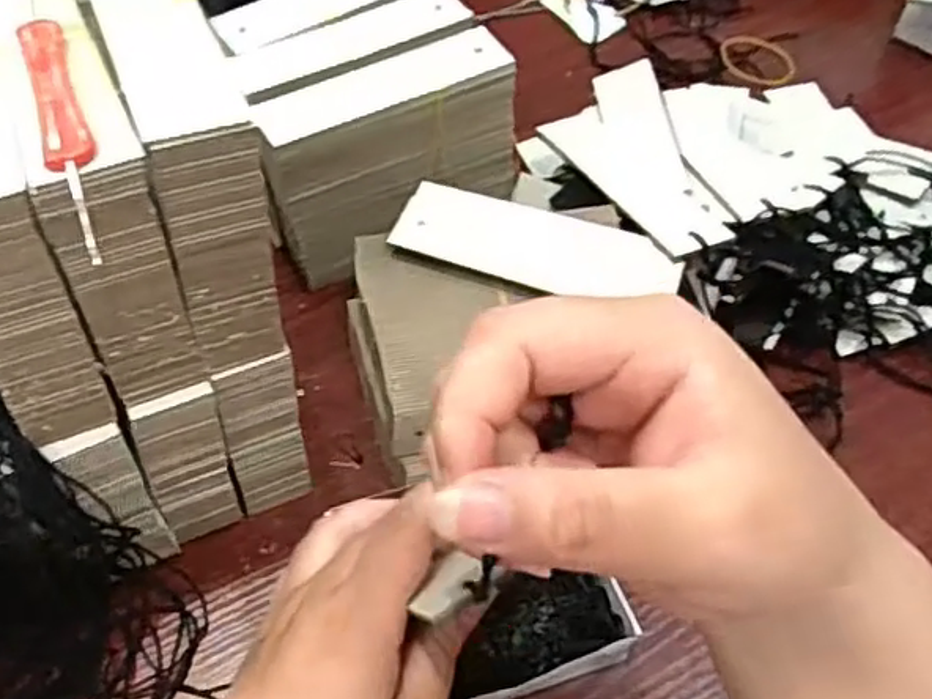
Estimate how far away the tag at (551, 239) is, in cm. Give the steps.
Opposite edges: (398, 217), (679, 286)
Real size ≈ 13.5 cm
Size in pixels = √((679 − 398)² + (286 − 217)²) = 289 px
Focal length ≈ 910 px
Depth = focal length × real size / size in pixels = 910 × 13.5 / 289 = 42.5 cm
